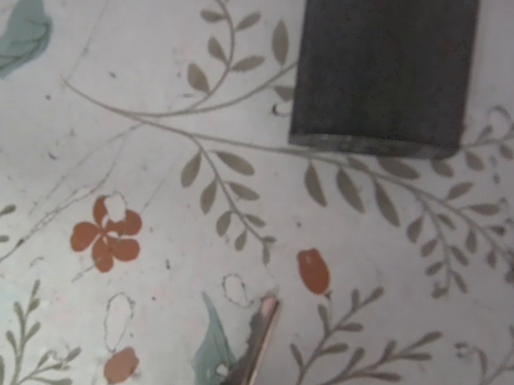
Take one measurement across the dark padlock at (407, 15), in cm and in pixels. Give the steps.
Real span ≈ 3.2 cm
Edge pixels: (304, 3), (478, 24)
Span in the image = √((478 - 304)² + (24 - 3)²) = 175 px
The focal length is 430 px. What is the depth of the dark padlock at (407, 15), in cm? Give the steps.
Distance from the camera = focal length × real span / span in the image = 430 × 3.2 / 175 = 7.9 cm
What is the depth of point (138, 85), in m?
0.100
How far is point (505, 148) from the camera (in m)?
0.088
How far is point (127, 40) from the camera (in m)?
0.100
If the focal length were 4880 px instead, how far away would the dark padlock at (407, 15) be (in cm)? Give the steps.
Distance from the camera = focal length × real span / span in the image = 4880 × 3.2 / 175 = 89.2 cm
